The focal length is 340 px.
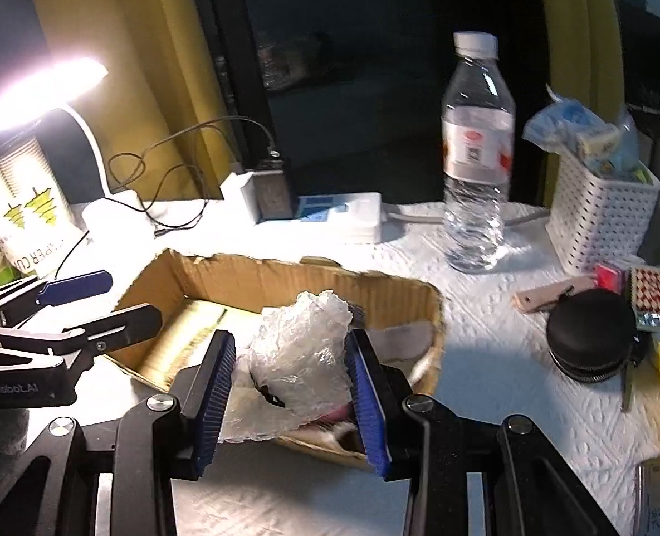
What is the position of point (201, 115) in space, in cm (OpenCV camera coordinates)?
(-21.9, -26.6, 52.5)

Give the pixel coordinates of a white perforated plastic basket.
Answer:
(600, 218)

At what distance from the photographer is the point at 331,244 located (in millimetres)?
394

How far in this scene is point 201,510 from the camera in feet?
0.614

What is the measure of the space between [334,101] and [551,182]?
608 millimetres

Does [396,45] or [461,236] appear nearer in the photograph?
[461,236]

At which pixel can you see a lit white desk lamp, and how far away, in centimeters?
(38, 98), 20.3 centimeters

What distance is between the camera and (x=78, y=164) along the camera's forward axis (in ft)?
1.740

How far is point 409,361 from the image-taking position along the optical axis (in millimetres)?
220

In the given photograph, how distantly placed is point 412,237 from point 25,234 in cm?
54.2

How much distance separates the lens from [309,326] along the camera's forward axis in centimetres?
12.5

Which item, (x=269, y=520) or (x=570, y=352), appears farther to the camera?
(x=570, y=352)

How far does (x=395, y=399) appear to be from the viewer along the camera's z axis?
3.20 inches

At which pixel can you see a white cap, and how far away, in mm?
(477, 45), 206 mm

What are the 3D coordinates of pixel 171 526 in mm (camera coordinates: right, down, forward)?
(-26, 47, 43)

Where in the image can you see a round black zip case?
(592, 341)

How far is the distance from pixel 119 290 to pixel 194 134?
0.334m

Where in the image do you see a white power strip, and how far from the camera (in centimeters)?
(338, 213), 40.2 centimeters

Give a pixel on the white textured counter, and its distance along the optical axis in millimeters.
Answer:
[506,363], 250 millimeters

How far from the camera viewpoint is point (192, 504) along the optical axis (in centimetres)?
19.0

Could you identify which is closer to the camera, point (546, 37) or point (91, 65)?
point (91, 65)

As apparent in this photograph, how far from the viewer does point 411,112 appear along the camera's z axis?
0.761 meters

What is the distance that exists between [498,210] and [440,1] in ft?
2.091
